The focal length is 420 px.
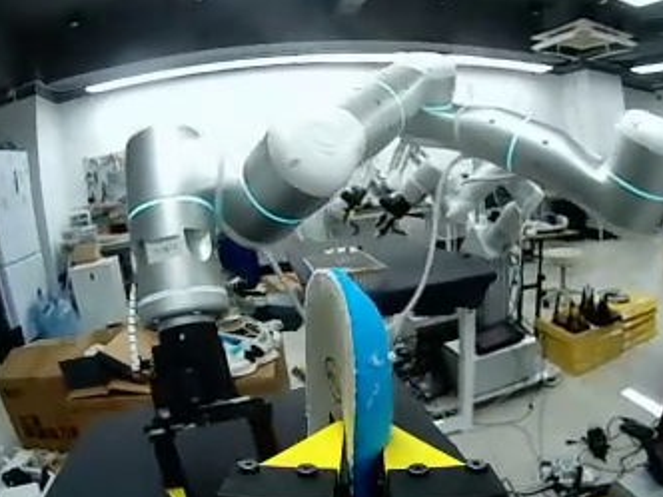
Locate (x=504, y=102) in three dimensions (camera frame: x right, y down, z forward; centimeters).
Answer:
(235.1, -206.2, 527.0)

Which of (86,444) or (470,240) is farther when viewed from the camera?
(470,240)

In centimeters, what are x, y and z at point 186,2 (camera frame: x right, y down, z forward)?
(-166.9, -276.6, 397.5)

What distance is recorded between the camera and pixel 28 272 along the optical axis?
359.0 cm

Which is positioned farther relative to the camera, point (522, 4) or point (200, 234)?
point (522, 4)

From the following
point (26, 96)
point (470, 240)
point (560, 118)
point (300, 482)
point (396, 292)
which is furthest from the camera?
point (560, 118)

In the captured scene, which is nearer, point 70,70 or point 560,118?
point 70,70

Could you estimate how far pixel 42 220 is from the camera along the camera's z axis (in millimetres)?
3928

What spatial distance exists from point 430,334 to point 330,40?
3.578m

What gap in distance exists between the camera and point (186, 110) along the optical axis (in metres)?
4.622

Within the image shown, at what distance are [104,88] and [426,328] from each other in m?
4.584

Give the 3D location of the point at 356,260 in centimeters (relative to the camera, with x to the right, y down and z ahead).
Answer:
(9.8, 4.7, 167.2)

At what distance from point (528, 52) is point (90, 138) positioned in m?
5.681

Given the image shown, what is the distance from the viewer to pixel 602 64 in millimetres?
4819

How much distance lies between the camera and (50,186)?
13.445 feet

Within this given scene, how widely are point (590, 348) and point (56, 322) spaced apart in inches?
159.56

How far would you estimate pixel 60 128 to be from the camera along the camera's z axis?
4356 mm

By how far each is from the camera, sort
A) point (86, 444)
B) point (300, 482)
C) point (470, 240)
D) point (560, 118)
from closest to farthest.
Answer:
1. point (300, 482)
2. point (86, 444)
3. point (470, 240)
4. point (560, 118)

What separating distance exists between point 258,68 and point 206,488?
4.906 meters

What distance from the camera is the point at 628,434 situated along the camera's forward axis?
1399mm

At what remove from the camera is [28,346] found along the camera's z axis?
5.472 ft

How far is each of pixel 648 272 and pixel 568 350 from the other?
2.548m

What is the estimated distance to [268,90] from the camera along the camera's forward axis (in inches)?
187.16
